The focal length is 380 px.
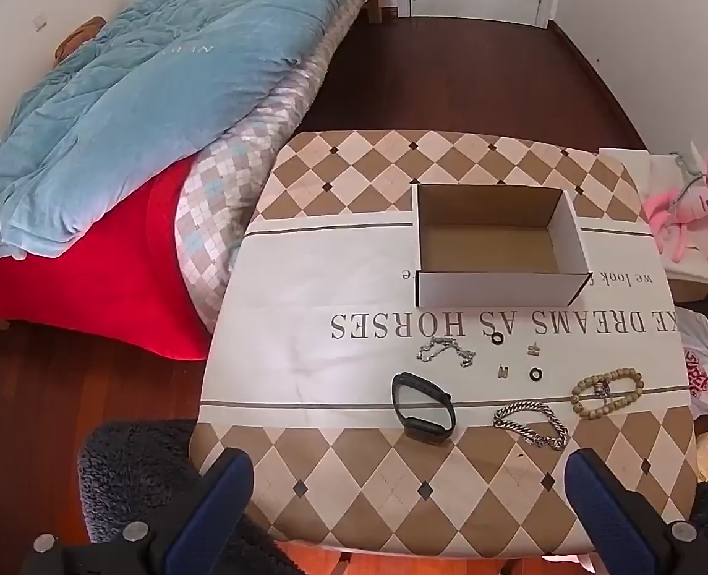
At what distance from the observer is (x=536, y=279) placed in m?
0.34

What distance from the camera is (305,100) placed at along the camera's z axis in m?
0.73

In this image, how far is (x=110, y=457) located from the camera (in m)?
0.28

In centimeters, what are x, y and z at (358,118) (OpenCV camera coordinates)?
(-0.1, -64.8, 135.2)

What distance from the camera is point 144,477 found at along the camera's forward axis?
0.27 meters

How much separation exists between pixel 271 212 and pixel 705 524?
2.149ft

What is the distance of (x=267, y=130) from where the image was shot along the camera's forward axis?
63.0 centimetres

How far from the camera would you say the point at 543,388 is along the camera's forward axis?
34.2cm

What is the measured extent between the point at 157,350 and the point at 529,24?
102.98 inches

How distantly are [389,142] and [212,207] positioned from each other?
281 millimetres

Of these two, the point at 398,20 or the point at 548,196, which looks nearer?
the point at 548,196

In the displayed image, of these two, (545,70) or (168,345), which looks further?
(545,70)

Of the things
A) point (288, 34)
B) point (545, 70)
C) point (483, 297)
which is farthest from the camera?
point (545, 70)

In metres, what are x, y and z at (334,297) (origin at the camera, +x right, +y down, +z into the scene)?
(-0.023, 0.011, 0.432)

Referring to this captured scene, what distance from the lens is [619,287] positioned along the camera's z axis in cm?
38.8

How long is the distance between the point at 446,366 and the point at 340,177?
0.31m

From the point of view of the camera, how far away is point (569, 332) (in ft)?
1.21

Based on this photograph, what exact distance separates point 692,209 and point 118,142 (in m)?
1.20

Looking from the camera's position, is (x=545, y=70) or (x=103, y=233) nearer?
(x=103, y=233)

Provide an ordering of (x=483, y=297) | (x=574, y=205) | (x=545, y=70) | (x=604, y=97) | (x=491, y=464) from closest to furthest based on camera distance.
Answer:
(x=491, y=464) < (x=483, y=297) < (x=574, y=205) < (x=604, y=97) < (x=545, y=70)

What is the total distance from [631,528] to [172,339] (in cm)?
72.1

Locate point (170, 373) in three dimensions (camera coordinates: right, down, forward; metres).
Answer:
(-0.497, 0.211, 0.913)

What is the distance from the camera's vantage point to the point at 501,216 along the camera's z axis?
0.44 metres
